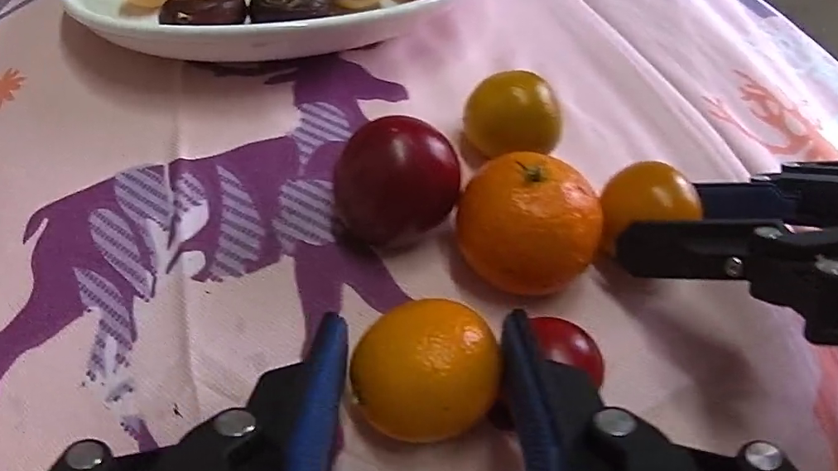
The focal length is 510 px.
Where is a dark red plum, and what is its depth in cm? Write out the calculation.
Location: (397, 179)
Endpoints: (397, 115), (397, 248)
Apparent size = 248 - 115 = 133 px
Physical size ≈ 4.0 cm
Distance = focal length * physical size / apparent size = 510 * 4.0 / 133 = 15.3 cm
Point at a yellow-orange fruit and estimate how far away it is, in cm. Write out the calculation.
Location: (513, 112)
Endpoints: (463, 119), (562, 108)
Apparent size = sqrt((562 - 463)^2 + (119 - 108)^2) = 100 px
Physical size ≈ 3.7 cm
Distance = focal length * physical size / apparent size = 510 * 3.7 / 100 = 18.9 cm
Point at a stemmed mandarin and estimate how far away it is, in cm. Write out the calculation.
Location: (530, 220)
Endpoints: (463, 192), (594, 257)
Apparent size = sqrt((594 - 463)^2 + (257 - 192)^2) = 146 px
Physical size ≈ 4.3 cm
Distance = focal length * physical size / apparent size = 510 * 4.3 / 146 = 15.0 cm
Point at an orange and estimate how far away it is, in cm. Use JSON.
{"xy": [426, 370], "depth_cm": 10.8}
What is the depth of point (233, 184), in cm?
17.5
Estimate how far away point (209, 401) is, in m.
0.124
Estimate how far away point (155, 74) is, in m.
0.208
